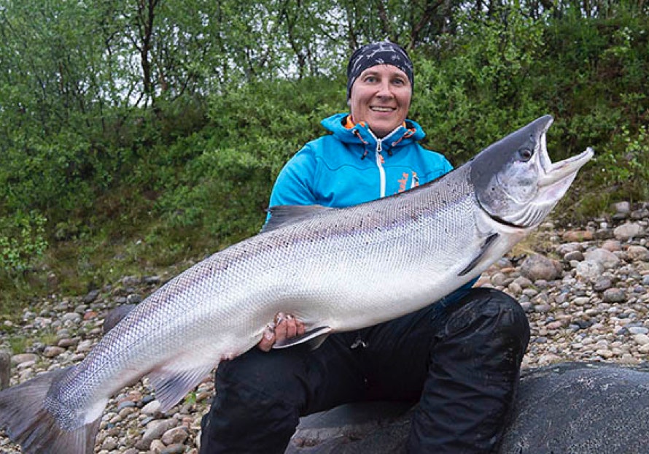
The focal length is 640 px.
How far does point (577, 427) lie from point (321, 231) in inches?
54.9

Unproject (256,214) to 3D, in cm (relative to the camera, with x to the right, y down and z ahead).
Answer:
(-93, -16, 876)

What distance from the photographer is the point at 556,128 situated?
8.19 metres

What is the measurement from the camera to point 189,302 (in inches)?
114

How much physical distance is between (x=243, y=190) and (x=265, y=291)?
20.0ft

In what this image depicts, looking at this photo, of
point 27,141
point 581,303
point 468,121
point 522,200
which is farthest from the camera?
point 27,141

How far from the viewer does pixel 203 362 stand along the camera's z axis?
293cm

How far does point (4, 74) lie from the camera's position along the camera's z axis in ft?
35.7

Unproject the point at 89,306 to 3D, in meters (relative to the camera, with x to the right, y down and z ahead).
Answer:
(-3.07, 1.04, 8.33)

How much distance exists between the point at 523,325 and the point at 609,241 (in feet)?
12.6

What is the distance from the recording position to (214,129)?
36.9ft

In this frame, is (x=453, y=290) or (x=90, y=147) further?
(x=90, y=147)

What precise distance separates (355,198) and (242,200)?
5446 mm

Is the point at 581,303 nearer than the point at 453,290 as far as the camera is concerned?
No

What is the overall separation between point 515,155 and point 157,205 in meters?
8.59

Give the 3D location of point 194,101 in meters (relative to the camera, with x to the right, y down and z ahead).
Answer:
(-2.47, -2.39, 12.12)

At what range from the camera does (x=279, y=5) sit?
34.4 ft

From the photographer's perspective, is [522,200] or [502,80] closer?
[522,200]

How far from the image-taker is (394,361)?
3141 mm

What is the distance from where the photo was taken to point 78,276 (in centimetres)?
926

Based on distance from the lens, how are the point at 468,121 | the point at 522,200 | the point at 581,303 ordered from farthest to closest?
the point at 468,121 > the point at 581,303 > the point at 522,200

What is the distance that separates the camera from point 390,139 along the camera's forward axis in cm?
368

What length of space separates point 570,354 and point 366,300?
237 cm
